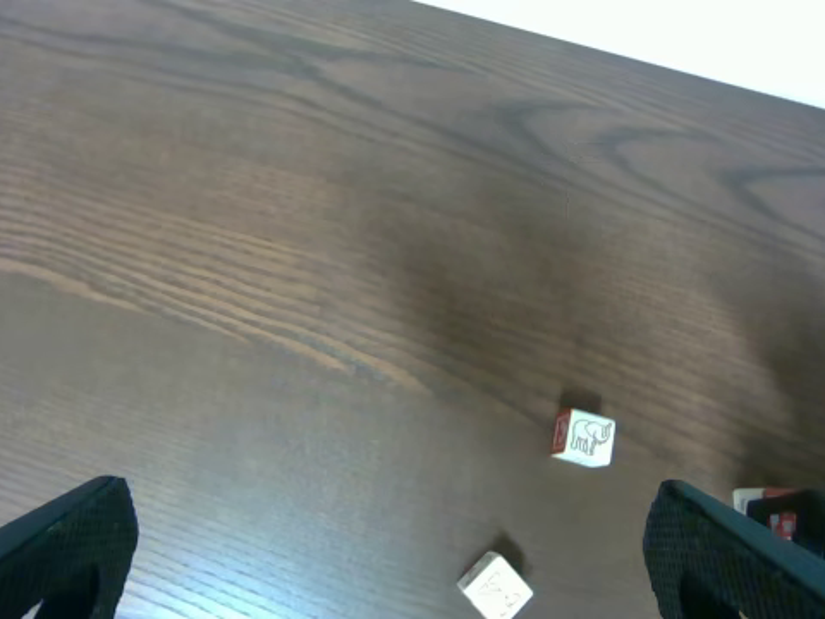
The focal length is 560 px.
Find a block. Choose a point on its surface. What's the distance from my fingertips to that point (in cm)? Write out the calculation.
Where the fingertips would meet: at (379, 507), depth ≈ 9.5 cm
Block: at (581, 429), depth ≈ 36.5 cm
Forward = object depth − fingertip depth = 36.5 − 9.5 = 27.0 cm
Right of the fingertips ≈ 13.0 cm
Down from the fingertips ≈ 4.4 cm
Total distance = √(forward² + right² + down²) = √(27.0² + 13.0² + 4.4²) = 30.3 cm
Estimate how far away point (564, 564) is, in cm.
36.5
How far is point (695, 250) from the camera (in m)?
0.446
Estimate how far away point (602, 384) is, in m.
0.406
